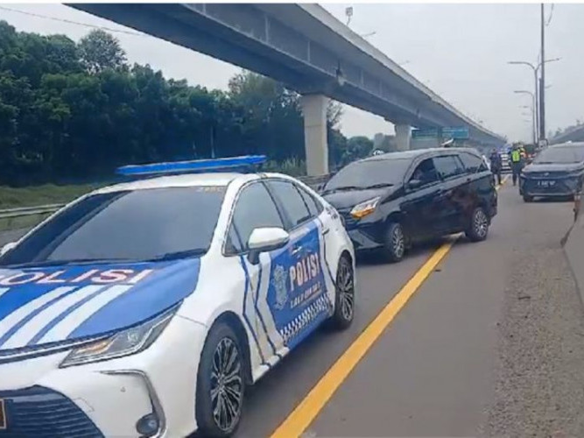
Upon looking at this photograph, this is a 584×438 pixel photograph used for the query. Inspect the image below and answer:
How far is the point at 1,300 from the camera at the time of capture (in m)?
4.03

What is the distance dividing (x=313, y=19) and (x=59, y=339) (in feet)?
92.9

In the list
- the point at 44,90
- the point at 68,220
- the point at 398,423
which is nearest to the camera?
the point at 398,423

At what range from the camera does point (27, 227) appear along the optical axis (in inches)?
903

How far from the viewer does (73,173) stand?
173ft

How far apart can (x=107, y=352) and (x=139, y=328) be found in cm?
21

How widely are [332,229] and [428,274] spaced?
3305 mm

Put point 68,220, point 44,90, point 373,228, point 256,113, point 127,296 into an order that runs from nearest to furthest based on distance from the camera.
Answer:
point 127,296 → point 68,220 → point 373,228 → point 44,90 → point 256,113

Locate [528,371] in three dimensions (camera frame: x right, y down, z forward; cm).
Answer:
(172, 111, 554)

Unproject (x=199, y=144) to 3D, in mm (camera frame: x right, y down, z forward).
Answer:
(-6979, -5564, 57327)

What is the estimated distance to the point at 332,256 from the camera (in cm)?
683

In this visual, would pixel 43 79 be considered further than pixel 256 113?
No

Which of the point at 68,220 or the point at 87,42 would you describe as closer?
the point at 68,220

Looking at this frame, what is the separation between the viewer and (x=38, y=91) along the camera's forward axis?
5023 centimetres

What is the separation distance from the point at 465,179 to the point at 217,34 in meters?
16.5

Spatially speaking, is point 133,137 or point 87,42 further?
point 87,42

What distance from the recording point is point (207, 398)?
4081 millimetres

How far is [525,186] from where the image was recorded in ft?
73.3

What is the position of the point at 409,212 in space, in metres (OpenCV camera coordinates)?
(1.77, -0.10, 11.50)

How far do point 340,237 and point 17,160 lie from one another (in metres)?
44.8

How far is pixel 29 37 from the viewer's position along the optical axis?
56.1m

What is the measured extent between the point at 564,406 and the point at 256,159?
3.04m

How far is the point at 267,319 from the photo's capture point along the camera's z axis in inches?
199
